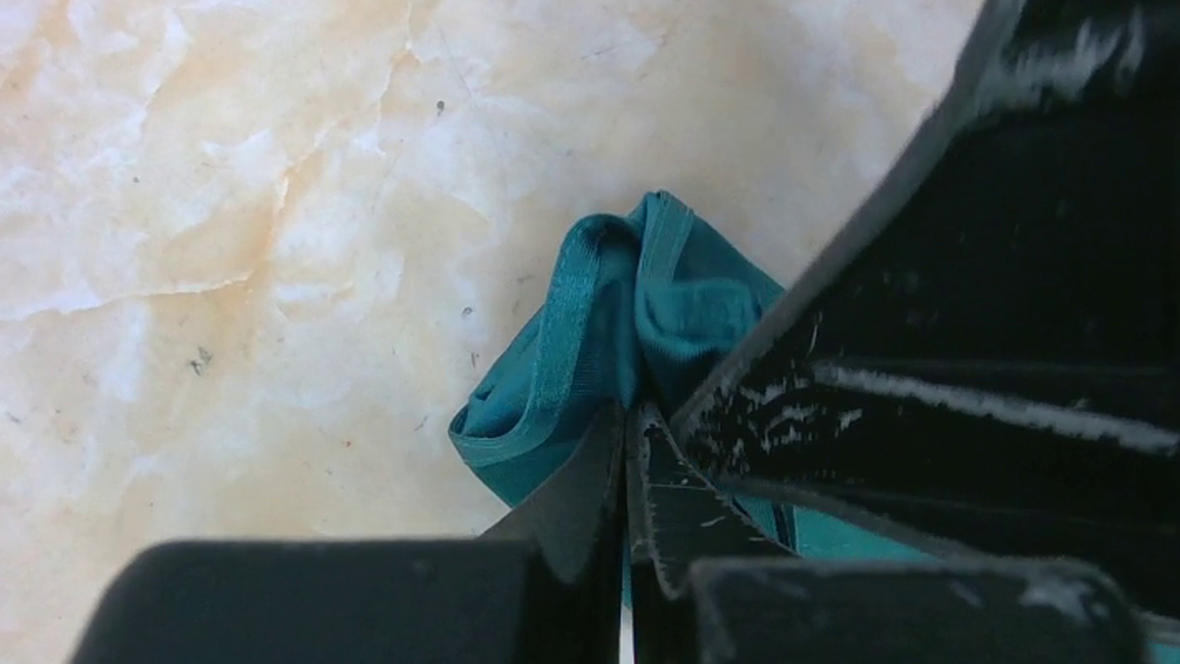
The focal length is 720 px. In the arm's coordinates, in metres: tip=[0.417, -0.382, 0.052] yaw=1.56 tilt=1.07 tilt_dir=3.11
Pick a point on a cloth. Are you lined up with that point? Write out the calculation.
Cloth: pixel (659, 296)
Spot straight below the gripper: (623, 427)
Gap right in the image: about 0.005 m
Gap up in the image: about 0.023 m
Image right, in the arm's axes = (cos(yaw), sin(yaw)) = (cos(1.56), sin(1.56)) = (0.011, 1.000)
Image up, in the arm's axes = (-sin(yaw), cos(yaw)) = (-1.000, 0.011)
Move = gap right * image right + gap up * image up = 0.005 * (0.011, 1.000) + 0.023 * (-1.000, 0.011) = (-0.023, 0.005) m
New position = tip + move = (0.417, -0.382) + (-0.023, 0.005) = (0.394, -0.377) m
Length of the move = sqrt((-0.023)^2 + 0.005^2) = 0.024 m
Lined up (within 0.02 m)? 0.024 >= 0.02, so no
